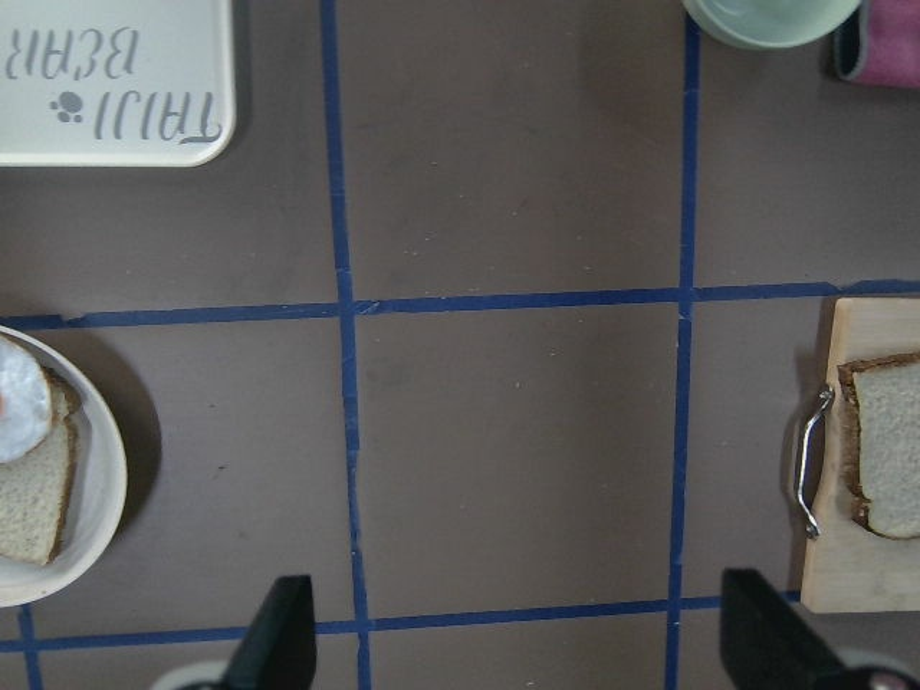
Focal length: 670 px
As seen in the picture, which way should the gripper move horizontally to close the gap between itself and the plate near (x=101, y=480)?
Answer:
Left
right or left: to end up in the horizontal centre of the frame, which way does the egg near (x=23, y=384) move?
Answer:
Right
To widen the gripper's gap from the bread near (x=36, y=482), is a move to the left or to the right needed?
Answer:
Right
Along the gripper's pointing axis, does a displacement of 560 mm bring the fingertips beyond the plane level with the plate near (x=101, y=480)? True or false?
Answer:
True
